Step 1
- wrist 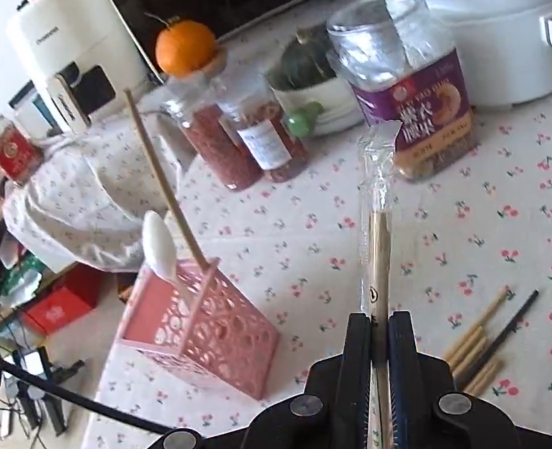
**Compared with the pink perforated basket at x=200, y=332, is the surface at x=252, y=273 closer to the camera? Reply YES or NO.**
NO

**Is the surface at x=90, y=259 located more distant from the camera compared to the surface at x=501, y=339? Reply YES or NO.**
YES

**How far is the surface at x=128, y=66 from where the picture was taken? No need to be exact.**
It's roughly 68 cm from the lens.

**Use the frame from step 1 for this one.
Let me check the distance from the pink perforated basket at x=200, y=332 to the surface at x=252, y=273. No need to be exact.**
Around 14 cm, point to point.

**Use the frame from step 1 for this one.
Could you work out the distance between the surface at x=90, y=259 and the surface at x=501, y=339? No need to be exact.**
Roughly 79 cm in a straight line.

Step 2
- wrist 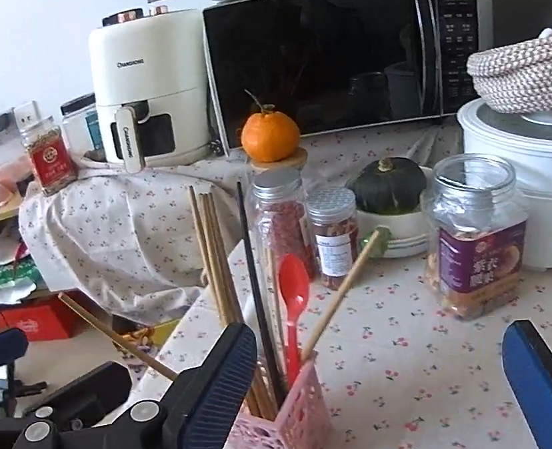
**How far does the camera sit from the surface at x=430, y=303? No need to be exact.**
Looks like 45 cm.

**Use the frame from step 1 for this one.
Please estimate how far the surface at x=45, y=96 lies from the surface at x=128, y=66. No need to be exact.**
About 19 cm, straight-line.

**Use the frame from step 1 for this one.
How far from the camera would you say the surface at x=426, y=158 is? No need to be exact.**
It's about 36 cm away.

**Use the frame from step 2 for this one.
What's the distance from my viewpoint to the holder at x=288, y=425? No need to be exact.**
28 cm or so.

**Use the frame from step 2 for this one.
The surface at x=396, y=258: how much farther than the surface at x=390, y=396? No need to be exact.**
18 cm.

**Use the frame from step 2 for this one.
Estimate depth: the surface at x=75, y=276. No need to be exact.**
78 cm from the camera.

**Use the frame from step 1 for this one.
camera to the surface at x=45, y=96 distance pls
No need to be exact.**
Maybe 69 cm.

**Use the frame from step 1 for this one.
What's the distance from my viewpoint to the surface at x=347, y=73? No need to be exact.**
Around 33 cm.

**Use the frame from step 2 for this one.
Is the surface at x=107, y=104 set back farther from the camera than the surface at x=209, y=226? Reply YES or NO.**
YES

